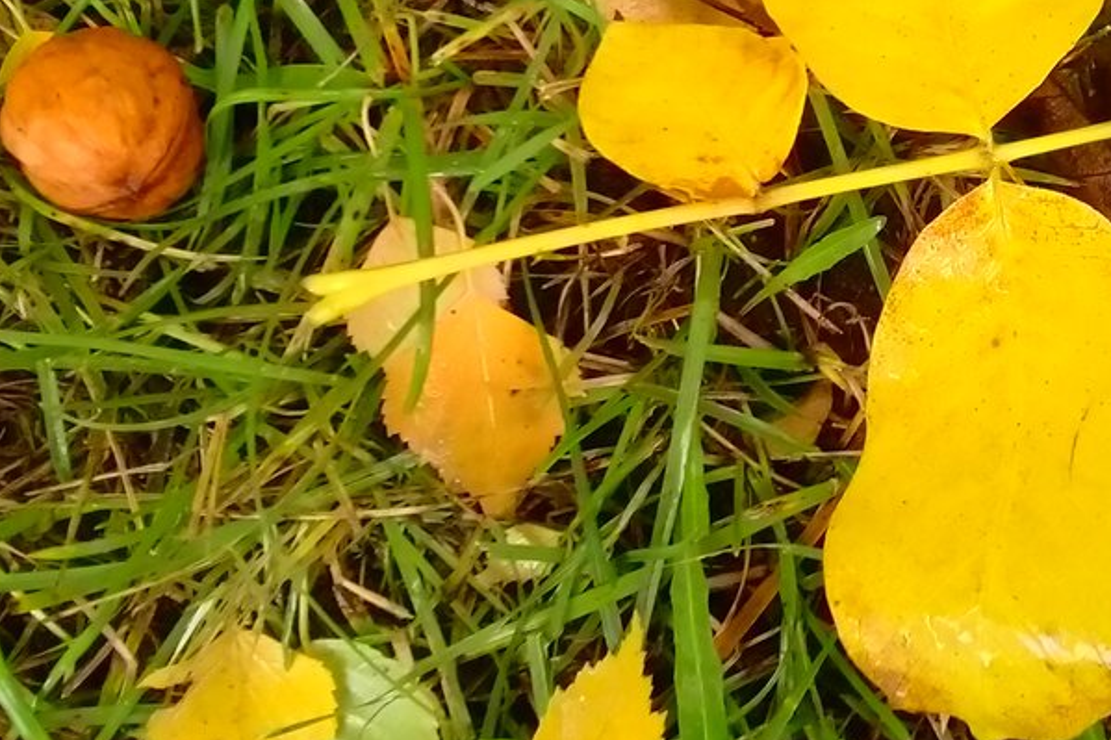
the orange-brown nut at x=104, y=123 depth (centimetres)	42.9
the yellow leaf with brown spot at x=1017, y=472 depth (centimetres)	40.6
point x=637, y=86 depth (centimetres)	43.8
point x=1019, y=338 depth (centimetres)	40.9
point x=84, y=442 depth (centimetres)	45.9
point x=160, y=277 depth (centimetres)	46.0
